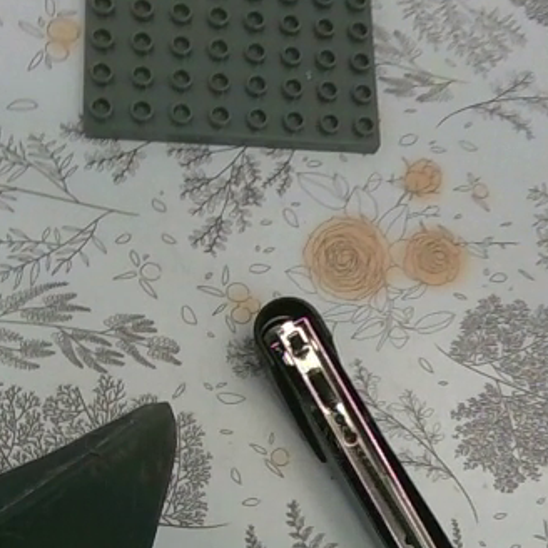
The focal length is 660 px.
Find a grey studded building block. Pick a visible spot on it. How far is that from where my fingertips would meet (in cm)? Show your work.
Where the fingertips would meet: at (365, 424), depth ~ 14.9 cm
Grey studded building block: at (226, 39), depth ~ 28.9 cm
Forward = object depth - fingertip depth = 28.9 - 14.9 = 14.0 cm
Right of the fingertips ~ -6.3 cm
Down from the fingertips ~ -15.4 cm
Total distance = sqrt(forward**2 + right**2 + down**2) = sqrt(14.0**2 + (-6.3)**2 + (-15.4)**2) = 21.7 cm
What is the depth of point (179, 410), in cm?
26.7
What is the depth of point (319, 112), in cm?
29.5
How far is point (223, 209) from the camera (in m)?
0.28
